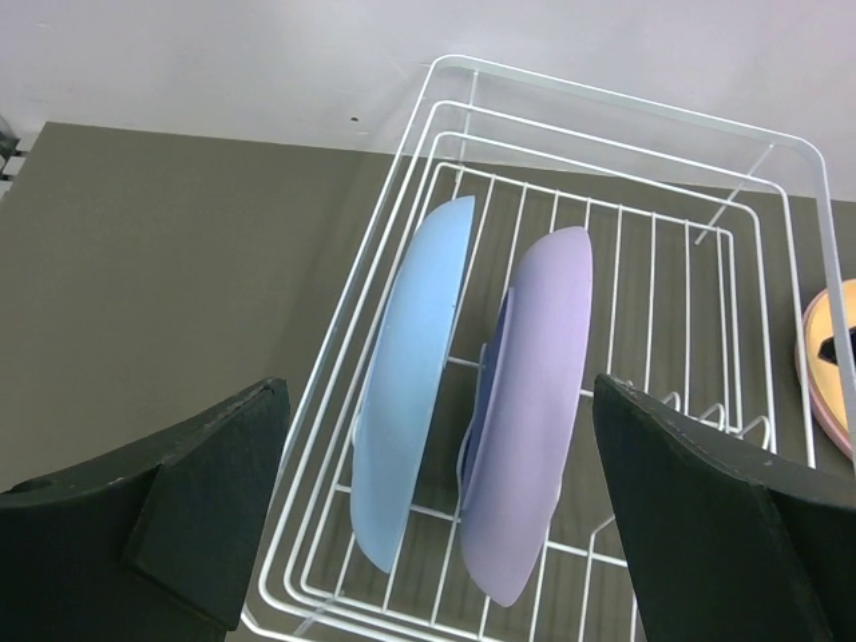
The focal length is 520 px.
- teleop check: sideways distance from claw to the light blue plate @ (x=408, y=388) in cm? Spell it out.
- left by one centimetre
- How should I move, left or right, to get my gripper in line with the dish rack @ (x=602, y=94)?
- right
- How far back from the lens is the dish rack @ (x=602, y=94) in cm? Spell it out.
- forty-four centimetres
